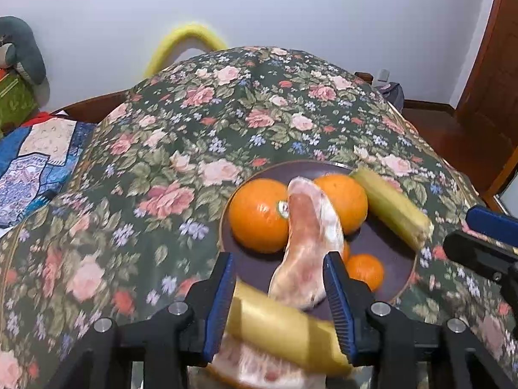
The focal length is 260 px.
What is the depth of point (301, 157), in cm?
36.6
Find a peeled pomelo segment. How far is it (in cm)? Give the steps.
Location: (316, 234)
Edges: (288, 240), (342, 250)
Span in the image = sqrt((342 - 288)^2 + (250 - 240)^2) = 55 px
True span: about 4.2 cm
Depth = focal length * true span / span in the image = 260 * 4.2 / 55 = 19.9 cm
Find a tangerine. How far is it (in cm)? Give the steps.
Location: (257, 209)
Edges: (257, 179), (259, 252)
Span in the image = sqrt((259 - 257)^2 + (252 - 179)^2) = 73 px
True span: about 6.2 cm
Depth = focal length * true span / span in the image = 260 * 6.2 / 73 = 22.1 cm
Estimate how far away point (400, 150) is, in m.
0.398
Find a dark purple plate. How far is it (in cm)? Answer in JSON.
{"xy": [375, 240], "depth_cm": 25.4}
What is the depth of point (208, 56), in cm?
52.3
